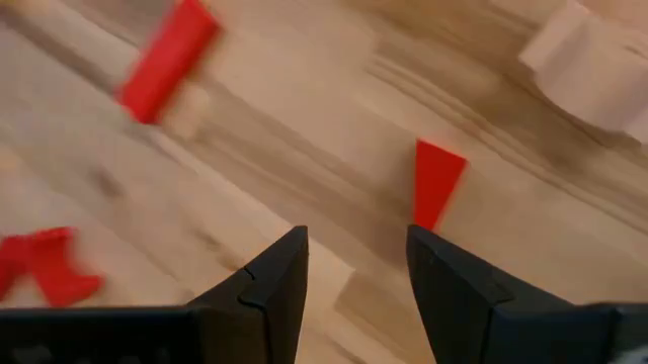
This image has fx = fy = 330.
Would the gripper be moving toward the red wedge if it shifted to the right?
a) No
b) Yes
b)
Imagine sliding the red wedge at (435, 182) to where the red arch at (46, 268) is: how far left/right, up/down and forward/back does it go, by the camera's axes?
a) right: 29.1 centimeters, down: 7.0 centimeters, forward: 8.7 centimeters
b) left: 29.1 centimeters, down: 7.0 centimeters, forward: 8.7 centimeters
c) right: 29.1 centimeters, up: 7.0 centimeters, forward: 8.7 centimeters
d) left: 29.1 centimeters, up: 7.0 centimeters, forward: 8.7 centimeters
b)
